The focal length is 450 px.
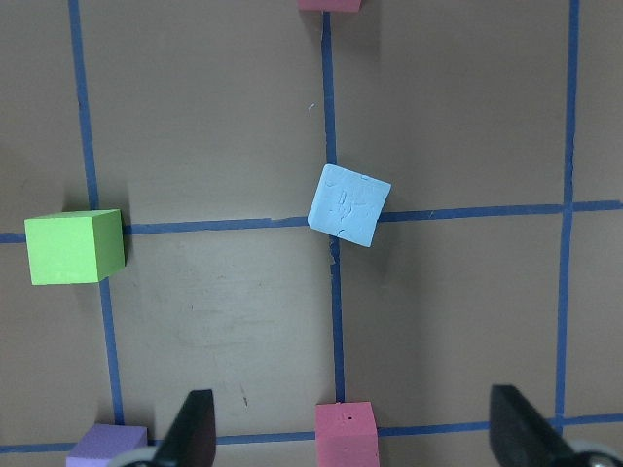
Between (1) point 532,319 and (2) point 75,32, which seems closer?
(2) point 75,32

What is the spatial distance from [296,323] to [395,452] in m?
0.185

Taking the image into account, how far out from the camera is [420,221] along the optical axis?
18.18 inches

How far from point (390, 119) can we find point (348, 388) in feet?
0.940

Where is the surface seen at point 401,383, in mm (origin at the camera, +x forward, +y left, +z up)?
(487, -94, -160)

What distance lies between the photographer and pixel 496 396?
5.53 inches

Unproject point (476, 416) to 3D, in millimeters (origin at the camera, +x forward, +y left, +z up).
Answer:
(494, -178, -199)

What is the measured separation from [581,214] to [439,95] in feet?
0.627

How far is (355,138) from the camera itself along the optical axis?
1.473 feet

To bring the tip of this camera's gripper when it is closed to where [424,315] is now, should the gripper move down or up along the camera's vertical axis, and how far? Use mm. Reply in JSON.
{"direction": "down", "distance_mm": 27}

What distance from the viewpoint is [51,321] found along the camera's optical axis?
0.473 m

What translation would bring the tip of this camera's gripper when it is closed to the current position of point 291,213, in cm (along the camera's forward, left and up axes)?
(29.9, 3.5, 8.0)

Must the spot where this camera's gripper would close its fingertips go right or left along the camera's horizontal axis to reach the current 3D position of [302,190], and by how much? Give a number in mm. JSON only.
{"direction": "left", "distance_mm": 24}

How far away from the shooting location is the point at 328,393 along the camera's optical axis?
0.488 m

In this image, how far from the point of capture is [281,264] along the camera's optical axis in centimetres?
46.7

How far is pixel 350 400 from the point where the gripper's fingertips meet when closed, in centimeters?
35.2

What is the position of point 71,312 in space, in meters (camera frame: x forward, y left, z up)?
(0.472, 0.254, -0.081)

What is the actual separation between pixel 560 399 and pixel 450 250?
21.0cm

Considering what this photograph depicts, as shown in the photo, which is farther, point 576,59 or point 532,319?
point 532,319

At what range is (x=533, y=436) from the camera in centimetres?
11.6

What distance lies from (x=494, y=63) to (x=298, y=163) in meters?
0.214

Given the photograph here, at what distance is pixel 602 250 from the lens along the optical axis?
0.468 m

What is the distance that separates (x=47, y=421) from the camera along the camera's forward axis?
1.604ft

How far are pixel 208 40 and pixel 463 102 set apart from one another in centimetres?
25.5

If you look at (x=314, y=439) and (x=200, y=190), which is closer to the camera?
(x=200, y=190)
